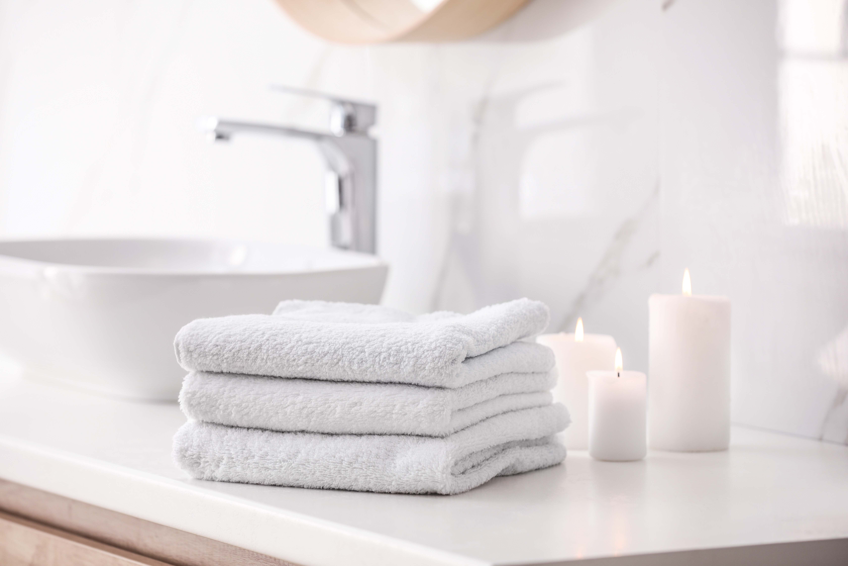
Tell which is farther away: the white folded towel @ 376,455 or the white pillar candle @ 689,371.

The white pillar candle

Which lies at a shorter distance from the camera: the stack of folded white towel @ 367,397 or pixel 603,172?

The stack of folded white towel @ 367,397

Distance from the white pillar candle @ 689,371 to the top folded towel @ 370,344? A rough figure will do.

31 cm

camera to the top folded towel @ 370,344 distance pls
A rough figure will do.

92 cm

What is the distance between the camera and pixel 432,144? A rough figure will do.

155 cm

Quick check: how far is the stack of folded white towel @ 367,397 from the white folded towel @ 376,455? A rough figure will do.

4 cm

